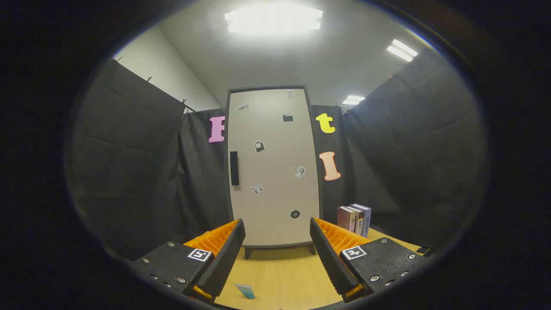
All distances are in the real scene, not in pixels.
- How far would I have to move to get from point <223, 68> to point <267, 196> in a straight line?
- About 2.28 meters
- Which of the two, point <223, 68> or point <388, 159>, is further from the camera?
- Point <223, 68>
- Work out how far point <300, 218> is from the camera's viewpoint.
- About 0.49 meters
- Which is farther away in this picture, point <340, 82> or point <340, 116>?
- Point <340, 82>
